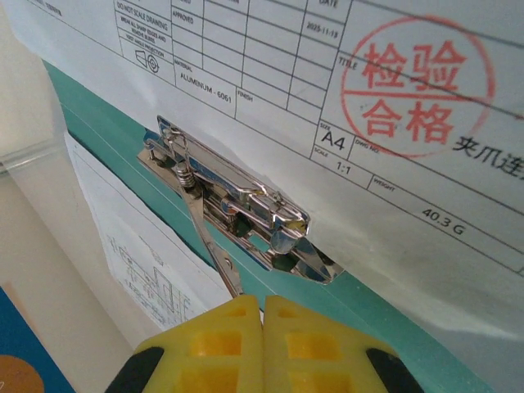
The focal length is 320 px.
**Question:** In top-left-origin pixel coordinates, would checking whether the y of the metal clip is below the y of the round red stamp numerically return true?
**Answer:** no

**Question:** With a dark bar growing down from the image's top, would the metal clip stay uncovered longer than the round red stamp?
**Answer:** yes

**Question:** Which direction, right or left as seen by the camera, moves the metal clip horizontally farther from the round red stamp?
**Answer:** left

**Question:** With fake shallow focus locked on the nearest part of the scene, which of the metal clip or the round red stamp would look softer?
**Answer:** the metal clip

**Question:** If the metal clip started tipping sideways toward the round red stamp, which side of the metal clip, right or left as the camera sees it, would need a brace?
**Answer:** right

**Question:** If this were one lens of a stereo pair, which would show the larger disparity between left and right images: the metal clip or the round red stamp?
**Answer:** the round red stamp

